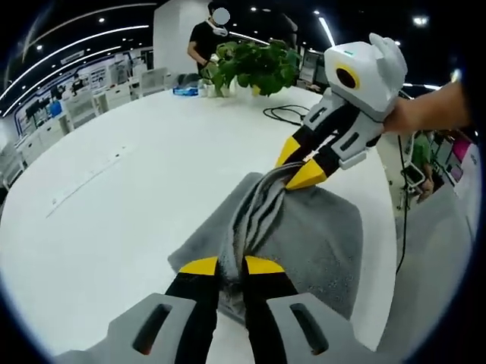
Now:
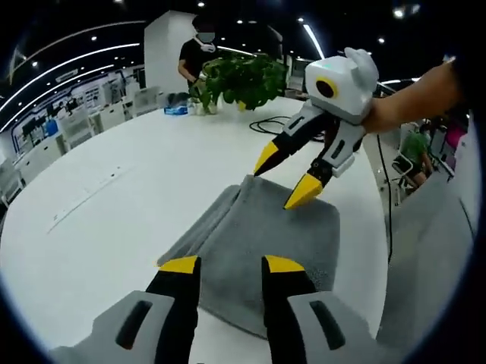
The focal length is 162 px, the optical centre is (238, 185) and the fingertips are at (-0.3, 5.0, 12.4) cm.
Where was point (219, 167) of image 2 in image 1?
[233, 153]
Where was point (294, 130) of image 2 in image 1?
[316, 124]
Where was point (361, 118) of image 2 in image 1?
[384, 116]
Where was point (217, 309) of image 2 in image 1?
[236, 311]
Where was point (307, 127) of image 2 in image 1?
[330, 122]
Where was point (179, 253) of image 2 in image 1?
[193, 248]
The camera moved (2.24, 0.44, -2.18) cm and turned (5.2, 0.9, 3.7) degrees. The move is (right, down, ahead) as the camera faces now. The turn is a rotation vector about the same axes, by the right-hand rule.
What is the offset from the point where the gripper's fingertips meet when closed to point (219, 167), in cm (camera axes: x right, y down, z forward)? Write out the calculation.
Match in image 1: (233, 153)
Lens distortion: small
Without the rotation = (233, 153) rotated by (-5.2, -0.9, -3.7) degrees = (229, 168)
Disparity in x = 229 - 219 = 10 px
Pixels from centre = 229 - 238 = -9 px
Depth = (focal length · move right - pixels from centre · move ahead) / disparity = (162 · 2.24 - (-9) · (-2.18)) / 10 = (362.88 - 19.62) / 10 = 343.26 / 10 = 34.3 cm
Right of the camera = (x - centre x) · depth / focal length = (219 - 238) · 34.3 / 162 = -4.0 cm
Down from the camera = (y - centre y) · depth / focal length = (167 - 185) · 34.3 / 162 = -3.8 cm
Offset = (right, down, depth) - fingertips = (-4.0, -3.8, 34.3) - (-0.3, 5.0, 12.4) = (-3.7, -8.8, 21.9) cm
Is that point where the fingertips would close? no
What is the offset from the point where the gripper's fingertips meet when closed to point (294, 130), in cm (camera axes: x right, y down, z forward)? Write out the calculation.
Match in image 1: (316, 124)
Lens distortion: too large to triangulate
Estimated depth ≈ 20.0 cm
Right of the camera ≈ 7.5 cm
Down from the camera ≈ -7.3 cm
Offset = (right, down, depth) - fingertips = (7.5, -7.3, 20.0) - (-0.3, 5.0, 12.4) = (7.8, -12.3, 7.6) cm
Is that point where the fingertips would close? no
